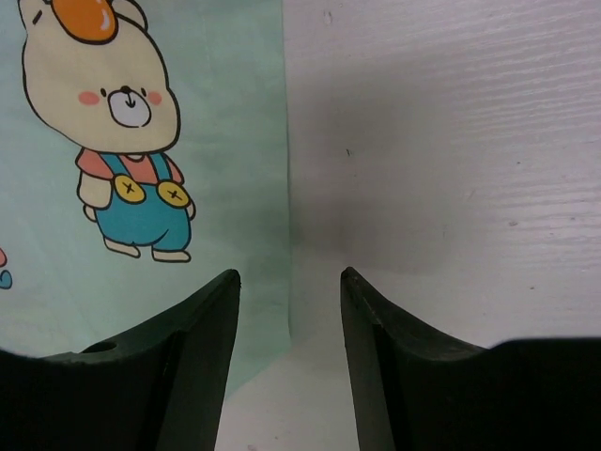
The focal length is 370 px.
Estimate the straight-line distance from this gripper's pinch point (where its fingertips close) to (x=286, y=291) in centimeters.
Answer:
2.2

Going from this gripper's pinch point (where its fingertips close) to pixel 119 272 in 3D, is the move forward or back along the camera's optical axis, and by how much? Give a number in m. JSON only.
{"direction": "forward", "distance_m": 0.044}

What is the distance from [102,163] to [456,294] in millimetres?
159

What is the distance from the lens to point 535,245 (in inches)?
5.05

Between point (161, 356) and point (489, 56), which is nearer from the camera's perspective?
point (161, 356)

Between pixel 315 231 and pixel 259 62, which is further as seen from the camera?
pixel 315 231

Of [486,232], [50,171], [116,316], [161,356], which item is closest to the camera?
[161,356]

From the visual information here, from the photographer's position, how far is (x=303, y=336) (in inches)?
7.04

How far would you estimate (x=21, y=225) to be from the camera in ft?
0.640

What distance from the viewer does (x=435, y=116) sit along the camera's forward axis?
11.7 cm

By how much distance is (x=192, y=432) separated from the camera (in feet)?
0.280

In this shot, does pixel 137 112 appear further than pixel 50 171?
No

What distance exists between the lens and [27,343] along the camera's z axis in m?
0.254

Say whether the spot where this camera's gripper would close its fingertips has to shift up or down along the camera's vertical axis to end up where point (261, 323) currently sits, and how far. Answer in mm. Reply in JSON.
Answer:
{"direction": "down", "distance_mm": 28}

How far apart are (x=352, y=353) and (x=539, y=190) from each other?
8.0cm

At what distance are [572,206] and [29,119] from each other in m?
0.215

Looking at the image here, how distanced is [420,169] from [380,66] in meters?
0.036

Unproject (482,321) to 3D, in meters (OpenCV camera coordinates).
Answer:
(0.072, 0.038, 0.148)

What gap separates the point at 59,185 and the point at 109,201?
0.027m

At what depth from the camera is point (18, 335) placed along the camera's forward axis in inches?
9.95

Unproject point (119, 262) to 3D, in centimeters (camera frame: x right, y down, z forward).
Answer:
(-9.4, 1.8, 18.9)

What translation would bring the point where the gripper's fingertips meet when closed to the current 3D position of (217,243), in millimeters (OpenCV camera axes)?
(-33, -12, 17)

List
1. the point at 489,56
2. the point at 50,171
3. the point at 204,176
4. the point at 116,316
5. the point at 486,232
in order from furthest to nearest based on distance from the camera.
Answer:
the point at 116,316 → the point at 50,171 → the point at 204,176 → the point at 486,232 → the point at 489,56

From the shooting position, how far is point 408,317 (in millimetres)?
93

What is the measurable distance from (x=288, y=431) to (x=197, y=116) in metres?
0.185

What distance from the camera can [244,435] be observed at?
23.5 cm

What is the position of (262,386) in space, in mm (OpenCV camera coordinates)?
(-22, 88, 206)
